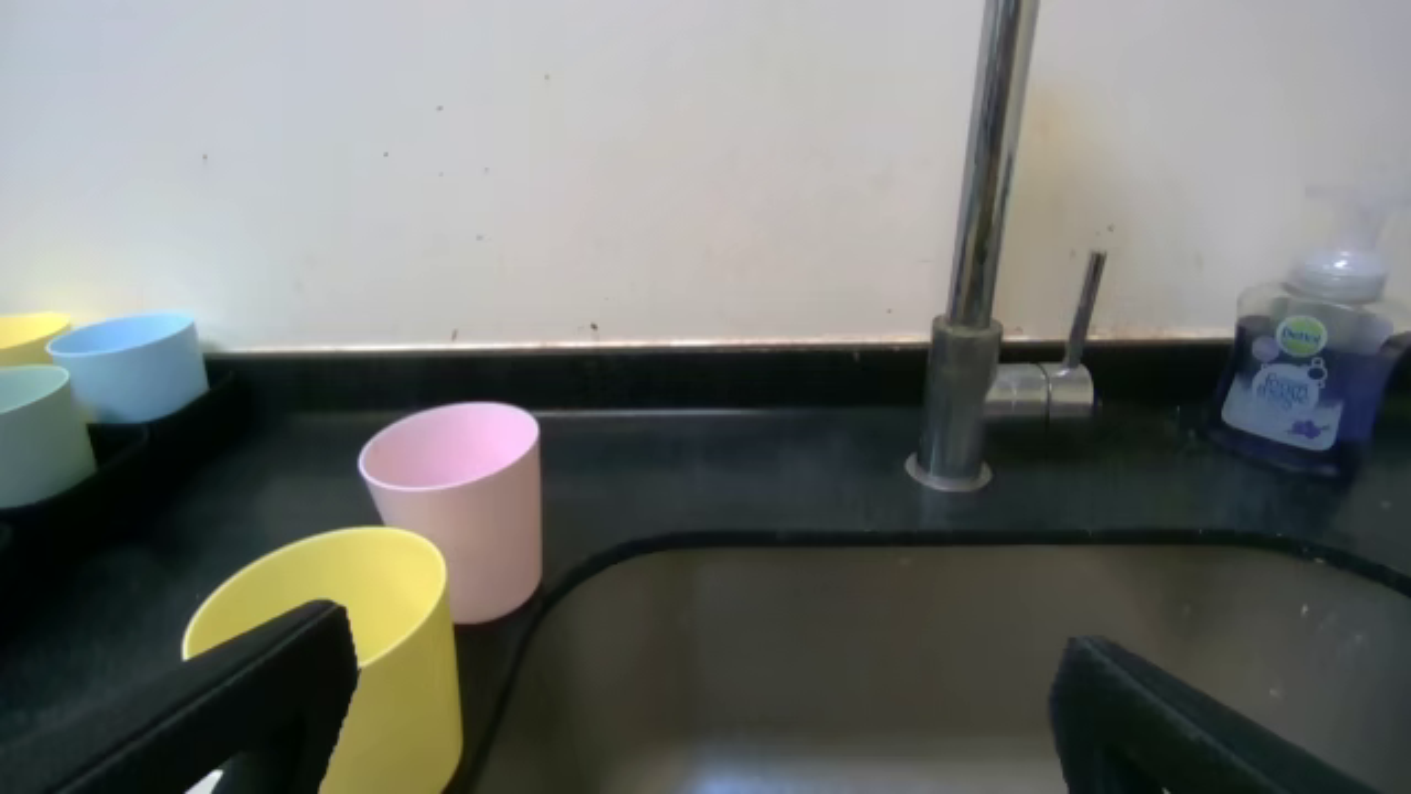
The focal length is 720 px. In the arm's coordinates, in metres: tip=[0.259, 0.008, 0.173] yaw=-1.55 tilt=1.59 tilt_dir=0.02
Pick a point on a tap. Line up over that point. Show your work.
Tap: pixel (971, 265)
Where the gripper would land: below the image
Error right in the image ≈ 0.133 m
Error up in the image ≈ 0.303 m
Image right, in the arm's axes = (cos(yaw), sin(yaw)) = (cos(-1.55), sin(-1.55)) = (0.021, -1.000)
Image up, in the arm's axes = (-sin(yaw), cos(yaw)) = (1.000, 0.021)
Move = error right × image right + error up × image up = 0.133 × (0.021, -1.000) + 0.303 × (1.000, 0.021) = (0.306, -0.127) m
Target = tip + move = (0.259, 0.008) + (0.306, -0.127) = (0.565, -0.119) m
Length of the move = √(0.306² + (-0.127)²) = 0.331 m
Lined up to begin with (within 0.02 m)? 0.331 ≥ 0.02, so no
